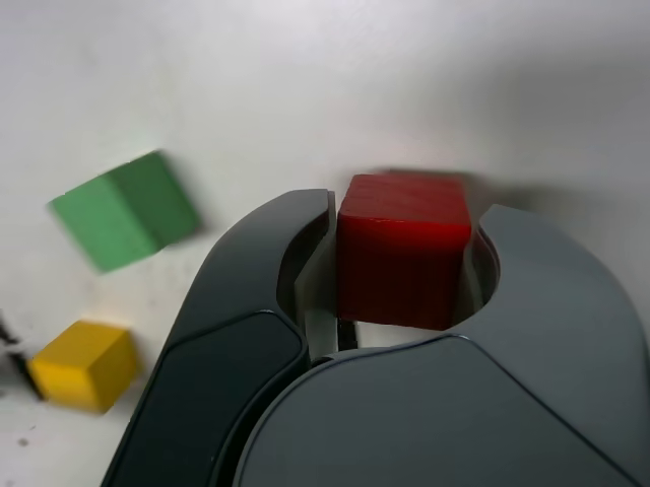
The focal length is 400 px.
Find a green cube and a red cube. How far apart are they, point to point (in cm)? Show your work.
Green cube: at (129, 212), depth ≈ 17.3 cm
Red cube: at (404, 227), depth ≈ 11.2 cm
Gap in the image plane ≈ 10.8 cm
Depth gap = 17.3 - 11.2 = 6.1 cm
Total distance = √(gap in the image plane² + depth gap²) = √(10.8² + 6.1²) = 12.4 cm
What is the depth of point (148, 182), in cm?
18.2
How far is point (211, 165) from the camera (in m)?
0.183
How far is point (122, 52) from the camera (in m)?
0.167
